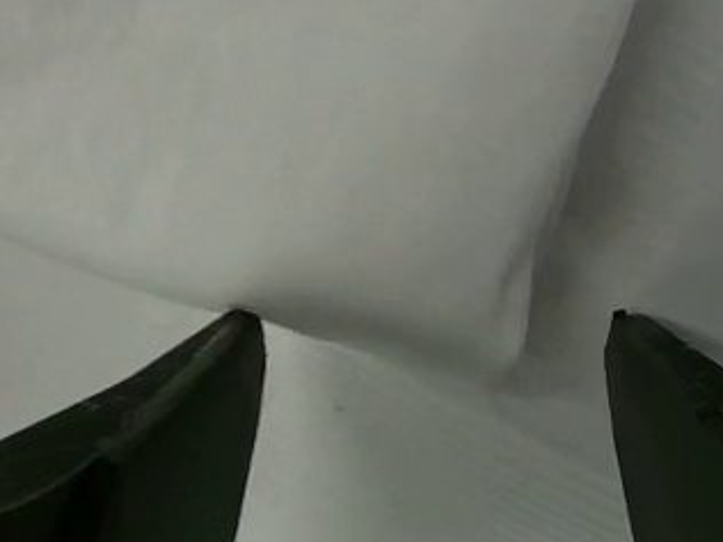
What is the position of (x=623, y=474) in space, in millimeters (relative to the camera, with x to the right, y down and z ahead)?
(40, 31, 137)

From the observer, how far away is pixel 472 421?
16.0cm

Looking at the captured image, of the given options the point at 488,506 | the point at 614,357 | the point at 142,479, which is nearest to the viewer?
the point at 142,479

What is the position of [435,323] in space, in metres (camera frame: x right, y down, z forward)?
(0.013, 0.009, 0.156)

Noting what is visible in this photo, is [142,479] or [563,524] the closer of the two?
[142,479]

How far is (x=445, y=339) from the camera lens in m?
0.156

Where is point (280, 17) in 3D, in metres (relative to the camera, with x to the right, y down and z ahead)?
(-0.013, -0.042, 0.147)

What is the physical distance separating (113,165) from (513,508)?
0.096 meters

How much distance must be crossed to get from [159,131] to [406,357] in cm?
6.0

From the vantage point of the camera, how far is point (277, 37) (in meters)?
0.149

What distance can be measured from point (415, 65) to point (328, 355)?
56 millimetres

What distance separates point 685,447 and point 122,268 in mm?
113

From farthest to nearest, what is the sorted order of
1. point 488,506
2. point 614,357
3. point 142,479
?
point 488,506 → point 614,357 → point 142,479

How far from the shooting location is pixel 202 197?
0.164m

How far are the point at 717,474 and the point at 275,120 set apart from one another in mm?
93

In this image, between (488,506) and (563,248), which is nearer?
(563,248)

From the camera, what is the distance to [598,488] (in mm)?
155

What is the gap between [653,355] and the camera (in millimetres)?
119

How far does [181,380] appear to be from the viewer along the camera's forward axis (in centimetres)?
11.3

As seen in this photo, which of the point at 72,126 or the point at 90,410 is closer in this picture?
the point at 90,410

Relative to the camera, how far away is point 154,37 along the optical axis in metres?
0.157

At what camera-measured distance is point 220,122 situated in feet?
0.518
